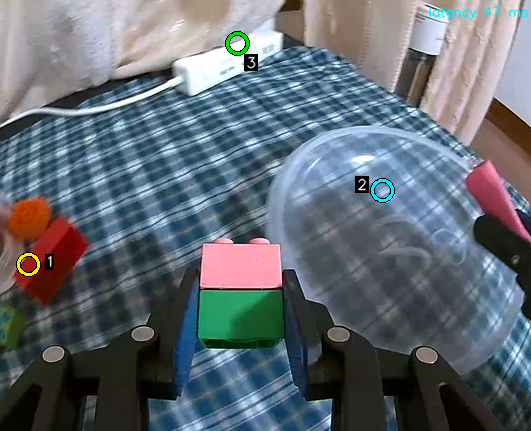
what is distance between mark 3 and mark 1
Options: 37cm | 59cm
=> 37cm
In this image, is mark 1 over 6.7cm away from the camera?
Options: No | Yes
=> Yes
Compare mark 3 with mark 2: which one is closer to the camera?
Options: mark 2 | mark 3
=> mark 2
